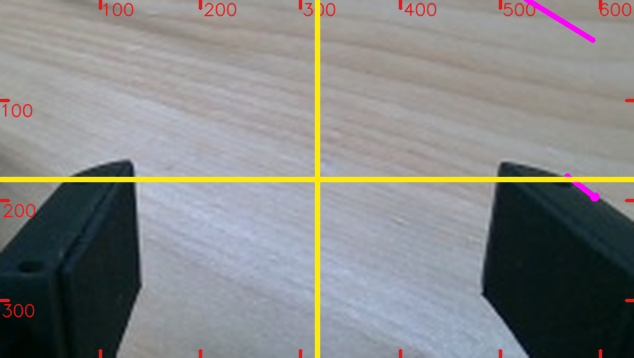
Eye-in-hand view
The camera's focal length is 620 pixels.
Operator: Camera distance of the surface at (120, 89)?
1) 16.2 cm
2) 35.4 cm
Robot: 1
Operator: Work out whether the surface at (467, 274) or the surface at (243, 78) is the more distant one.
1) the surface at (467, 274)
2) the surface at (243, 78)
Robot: 2
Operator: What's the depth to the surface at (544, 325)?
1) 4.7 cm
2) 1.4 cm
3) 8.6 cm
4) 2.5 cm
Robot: 3
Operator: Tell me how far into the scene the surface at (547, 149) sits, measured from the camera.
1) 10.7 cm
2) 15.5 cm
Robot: 2
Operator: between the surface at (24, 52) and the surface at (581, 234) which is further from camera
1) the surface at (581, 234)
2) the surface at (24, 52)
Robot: 2
